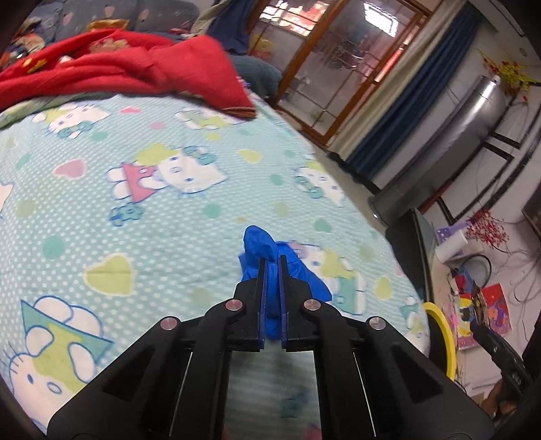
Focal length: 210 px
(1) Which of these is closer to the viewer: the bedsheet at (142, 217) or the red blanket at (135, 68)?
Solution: The bedsheet
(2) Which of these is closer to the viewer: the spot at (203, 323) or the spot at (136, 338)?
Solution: The spot at (203, 323)
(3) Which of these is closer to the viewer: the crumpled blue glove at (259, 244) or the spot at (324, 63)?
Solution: The crumpled blue glove at (259, 244)
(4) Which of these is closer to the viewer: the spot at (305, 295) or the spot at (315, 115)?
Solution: The spot at (305, 295)
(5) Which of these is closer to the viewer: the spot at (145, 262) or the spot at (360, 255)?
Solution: The spot at (145, 262)
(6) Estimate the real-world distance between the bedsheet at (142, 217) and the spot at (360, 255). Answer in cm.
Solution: 24.6 cm
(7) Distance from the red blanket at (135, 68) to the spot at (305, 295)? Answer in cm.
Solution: 36.9 cm
